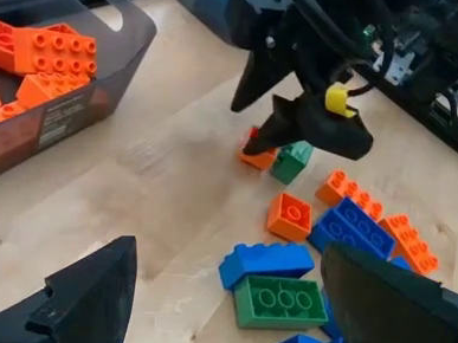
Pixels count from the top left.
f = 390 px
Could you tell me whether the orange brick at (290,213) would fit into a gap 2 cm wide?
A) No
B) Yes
A) No
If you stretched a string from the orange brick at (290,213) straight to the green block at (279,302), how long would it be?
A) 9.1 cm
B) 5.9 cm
A) 9.1 cm
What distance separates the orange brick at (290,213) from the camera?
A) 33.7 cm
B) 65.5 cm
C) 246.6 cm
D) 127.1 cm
A) 33.7 cm
